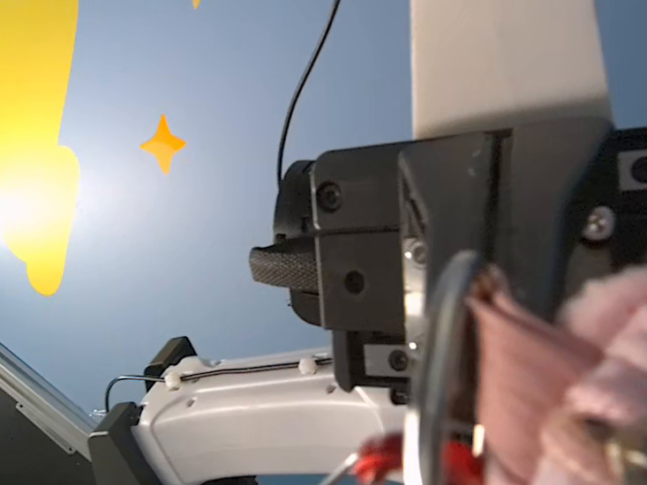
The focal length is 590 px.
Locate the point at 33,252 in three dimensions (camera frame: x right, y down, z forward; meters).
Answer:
(-0.397, 0.012, 0.778)

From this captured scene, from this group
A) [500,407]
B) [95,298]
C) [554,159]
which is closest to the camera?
[500,407]

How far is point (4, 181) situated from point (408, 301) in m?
0.759

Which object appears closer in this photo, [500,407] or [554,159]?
[500,407]

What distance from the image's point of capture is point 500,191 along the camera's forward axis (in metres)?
0.128

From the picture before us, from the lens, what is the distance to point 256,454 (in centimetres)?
35.4

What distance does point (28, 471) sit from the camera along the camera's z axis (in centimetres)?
82.6

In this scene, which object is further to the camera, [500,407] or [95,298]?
[95,298]

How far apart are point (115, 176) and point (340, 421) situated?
527 mm

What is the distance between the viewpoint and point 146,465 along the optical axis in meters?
0.383

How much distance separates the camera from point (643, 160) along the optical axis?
0.155 meters

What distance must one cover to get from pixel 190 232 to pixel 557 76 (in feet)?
2.069

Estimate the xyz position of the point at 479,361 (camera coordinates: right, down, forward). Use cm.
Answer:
(2.0, 1.5, 8.1)

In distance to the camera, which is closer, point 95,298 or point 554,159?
point 554,159

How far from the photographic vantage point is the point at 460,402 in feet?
0.265

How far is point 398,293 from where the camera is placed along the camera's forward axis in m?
0.173

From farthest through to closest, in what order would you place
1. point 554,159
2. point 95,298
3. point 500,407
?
1. point 95,298
2. point 554,159
3. point 500,407

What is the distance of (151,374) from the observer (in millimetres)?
379

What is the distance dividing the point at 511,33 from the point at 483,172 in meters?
0.036

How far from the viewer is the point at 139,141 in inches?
28.62

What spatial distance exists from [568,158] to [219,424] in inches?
10.94

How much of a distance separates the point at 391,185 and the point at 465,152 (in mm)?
26

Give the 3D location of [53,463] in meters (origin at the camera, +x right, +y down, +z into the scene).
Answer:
(-0.407, 0.308, 0.846)
